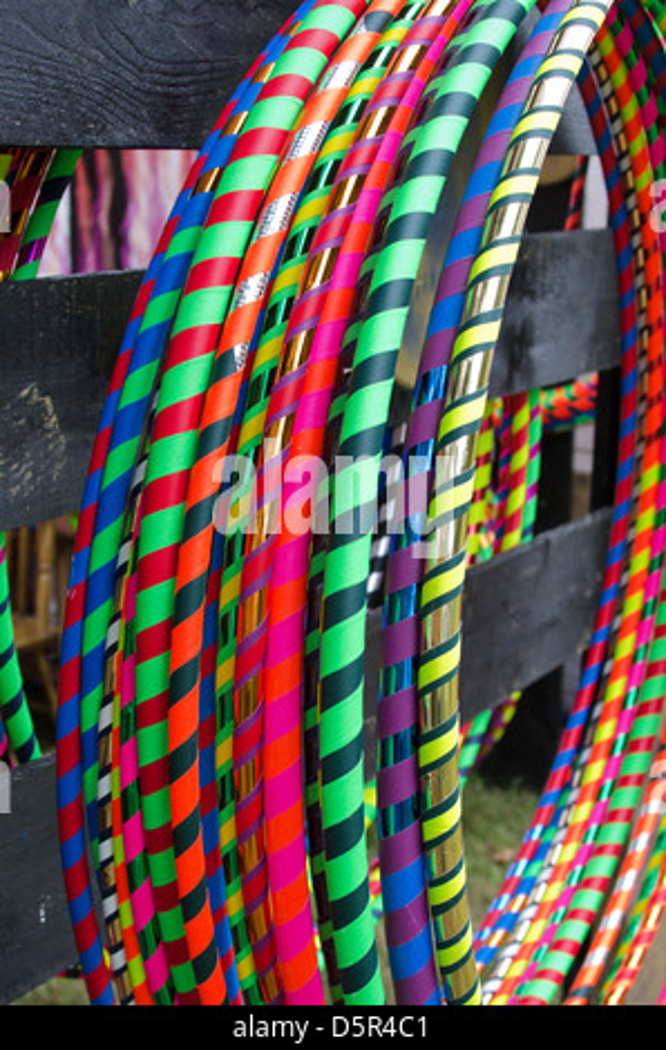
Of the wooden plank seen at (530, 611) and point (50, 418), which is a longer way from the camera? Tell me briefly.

Looks like the wooden plank seen at (530, 611).

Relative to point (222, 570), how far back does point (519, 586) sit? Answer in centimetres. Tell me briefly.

44.2 cm more distance.

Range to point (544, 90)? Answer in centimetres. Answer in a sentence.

The depth is 82.5 cm.

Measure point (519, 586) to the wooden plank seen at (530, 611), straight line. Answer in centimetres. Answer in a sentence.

I get 3.3 cm.

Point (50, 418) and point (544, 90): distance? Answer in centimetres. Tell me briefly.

Somewhere around 28.8 cm.

